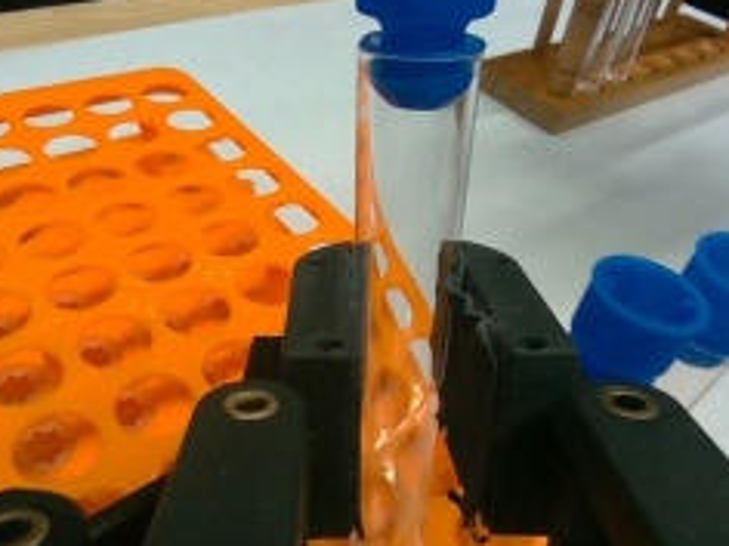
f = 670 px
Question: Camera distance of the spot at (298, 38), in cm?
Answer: 43 cm

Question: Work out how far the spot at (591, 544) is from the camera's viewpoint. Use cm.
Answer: 7 cm

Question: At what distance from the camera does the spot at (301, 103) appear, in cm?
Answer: 37 cm

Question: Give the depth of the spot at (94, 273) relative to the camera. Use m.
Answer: 0.18 m

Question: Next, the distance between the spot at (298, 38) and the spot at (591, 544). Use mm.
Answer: 406 mm

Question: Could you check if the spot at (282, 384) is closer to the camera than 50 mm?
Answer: nope

